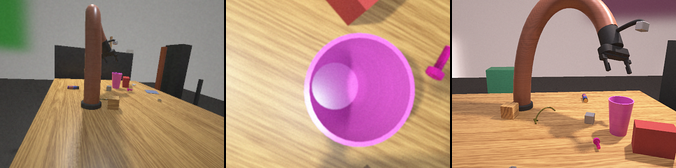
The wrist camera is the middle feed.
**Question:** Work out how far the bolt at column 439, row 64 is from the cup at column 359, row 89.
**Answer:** 8.7 cm

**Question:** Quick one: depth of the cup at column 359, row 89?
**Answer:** 30.5 cm

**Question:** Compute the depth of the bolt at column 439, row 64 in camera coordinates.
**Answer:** 31.6 cm

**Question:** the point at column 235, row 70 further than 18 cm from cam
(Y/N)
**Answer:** Y

